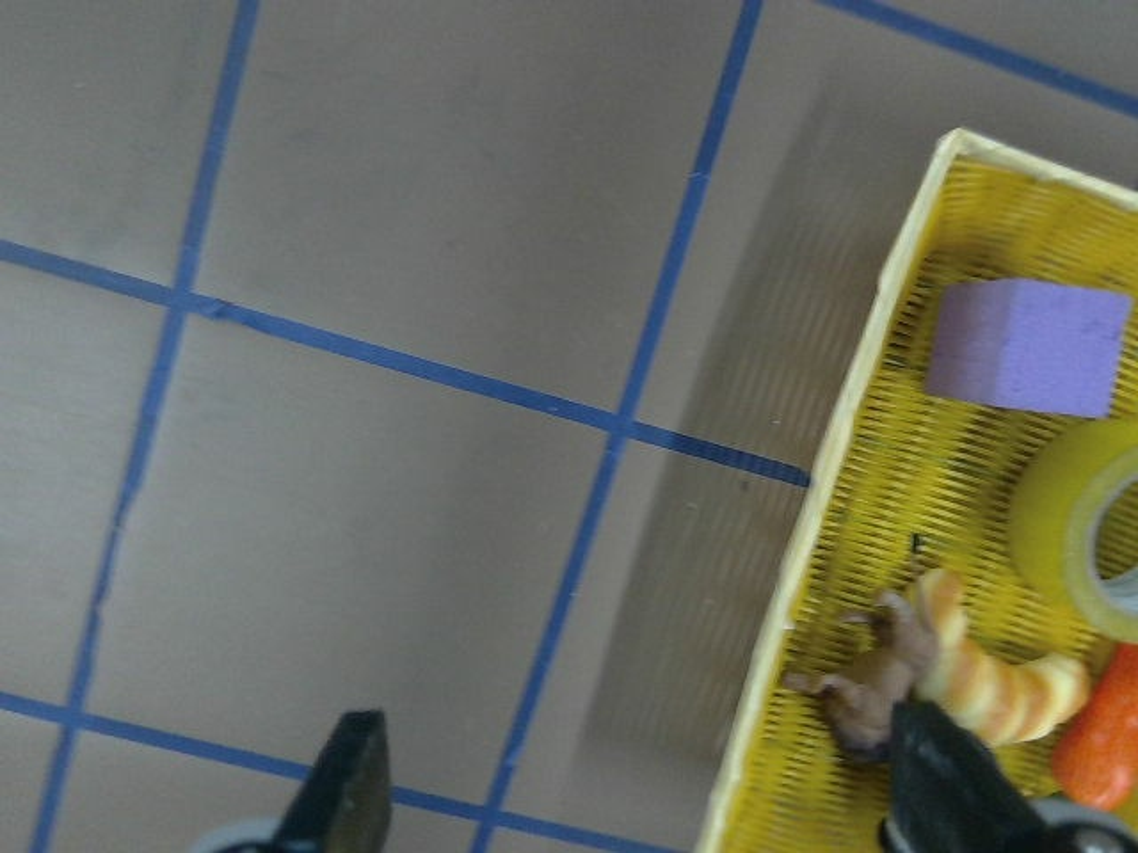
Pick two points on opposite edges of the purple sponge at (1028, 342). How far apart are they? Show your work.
True size ~ 5.8 cm
Edge pixels: (1018, 407), (1039, 281)
Size in the image = sqrt((1039 - 1018)**2 + (407 - 281)**2) = 128 px
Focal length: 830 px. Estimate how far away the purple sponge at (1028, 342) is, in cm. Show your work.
Distance = focal length * true size / size in the image = 830 * 5.8 / 128 = 37.6 cm
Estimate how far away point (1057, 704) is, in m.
0.450
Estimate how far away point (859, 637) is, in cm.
46.3
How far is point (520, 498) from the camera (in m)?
0.446
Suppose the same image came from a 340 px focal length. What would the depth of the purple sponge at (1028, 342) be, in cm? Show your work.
Distance = focal length * true size / size in the image = 340 * 5.8 / 128 = 15.4 cm
